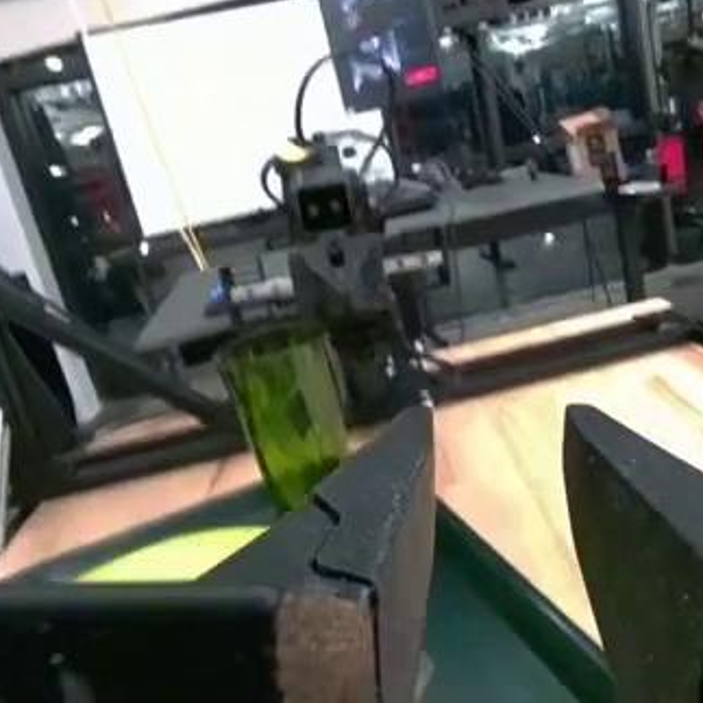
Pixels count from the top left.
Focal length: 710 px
### gripper to the translucent green cup: go left or go right?
a. left
b. right
a

### If the end effector travels 0.6 meters straight along where it's pointed, does it stop short of the translucent green cup?
a. No
b. Yes
a

